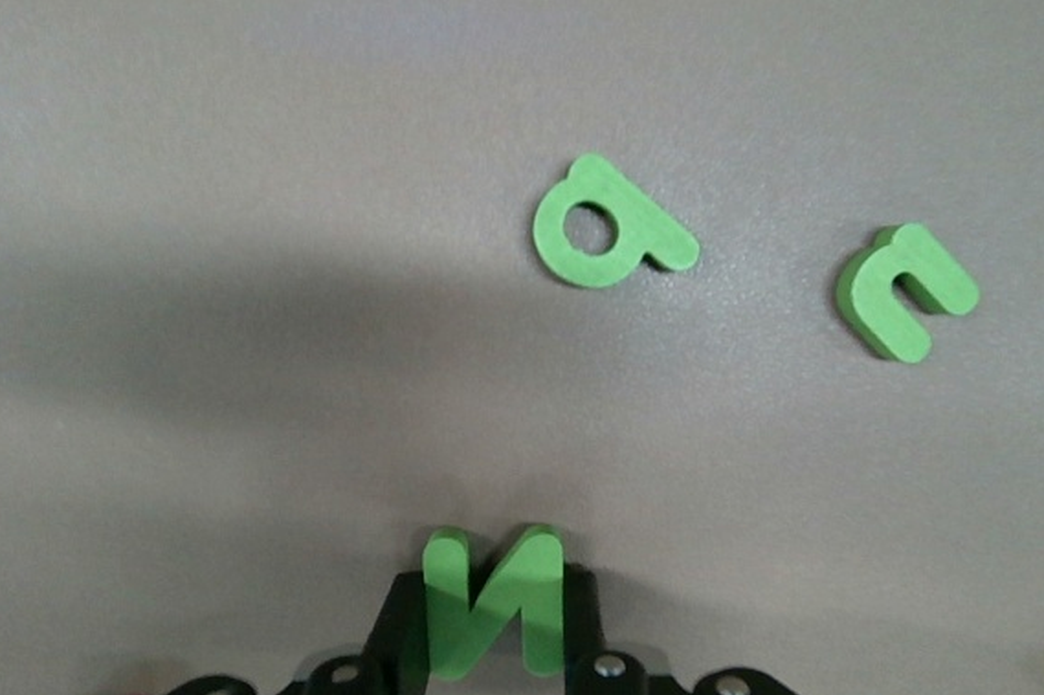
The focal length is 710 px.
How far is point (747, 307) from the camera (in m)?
0.155
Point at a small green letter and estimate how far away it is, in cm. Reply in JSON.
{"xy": [644, 228], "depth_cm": 14.6}
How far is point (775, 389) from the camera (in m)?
0.157
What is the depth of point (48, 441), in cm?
14.9
